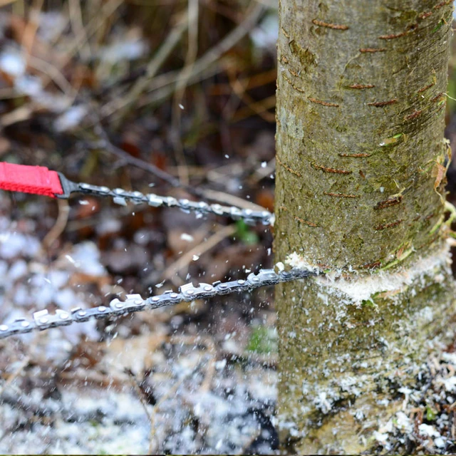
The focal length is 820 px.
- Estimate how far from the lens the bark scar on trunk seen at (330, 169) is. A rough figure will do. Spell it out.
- sixteen inches
